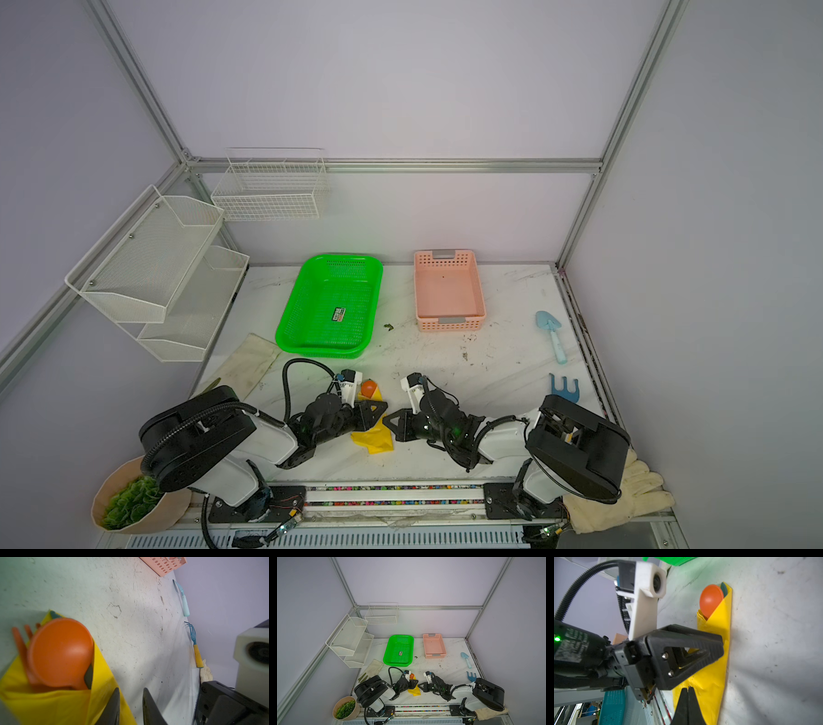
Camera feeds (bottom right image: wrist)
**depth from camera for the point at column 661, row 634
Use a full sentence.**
The point at column 661, row 634 has a depth from the camera of 10.6 cm.

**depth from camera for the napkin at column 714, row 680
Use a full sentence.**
The napkin at column 714, row 680 has a depth from the camera of 12.1 cm.

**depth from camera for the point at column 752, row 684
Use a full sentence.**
The point at column 752, row 684 has a depth from the camera of 9.8 cm.

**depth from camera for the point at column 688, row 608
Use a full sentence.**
The point at column 688, row 608 has a depth from the camera of 21.3 cm.

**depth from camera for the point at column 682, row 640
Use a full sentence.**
The point at column 682, row 640 has a depth from the camera of 10.0 cm.

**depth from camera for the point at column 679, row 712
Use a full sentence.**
The point at column 679, row 712 has a depth from the camera of 6.4 cm.

